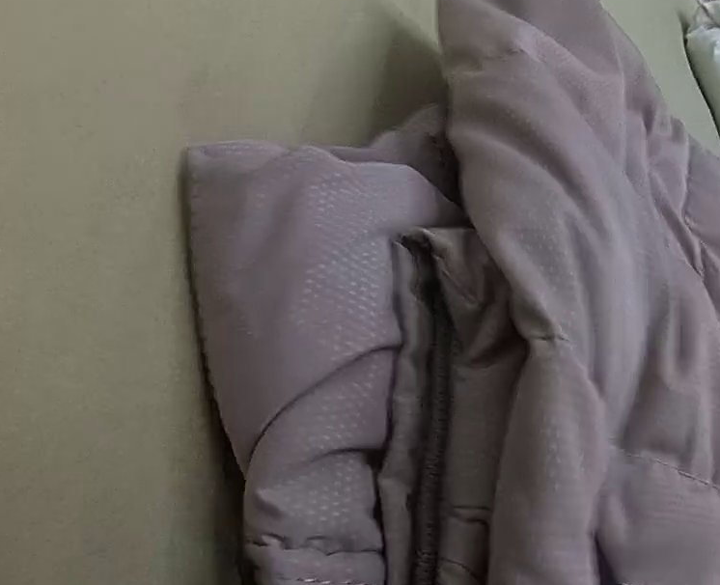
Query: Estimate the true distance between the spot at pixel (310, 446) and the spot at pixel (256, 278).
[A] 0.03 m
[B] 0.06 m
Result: A
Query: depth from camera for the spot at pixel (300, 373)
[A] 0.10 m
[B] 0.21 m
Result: A
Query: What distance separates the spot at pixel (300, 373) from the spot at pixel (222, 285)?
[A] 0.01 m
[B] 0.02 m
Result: B
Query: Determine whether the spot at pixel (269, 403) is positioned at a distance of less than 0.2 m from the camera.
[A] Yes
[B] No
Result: A
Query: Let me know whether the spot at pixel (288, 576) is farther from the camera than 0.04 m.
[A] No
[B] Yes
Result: B
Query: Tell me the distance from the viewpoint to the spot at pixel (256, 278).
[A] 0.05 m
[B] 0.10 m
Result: B
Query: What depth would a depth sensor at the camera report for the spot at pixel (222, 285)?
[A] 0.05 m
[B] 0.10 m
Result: B
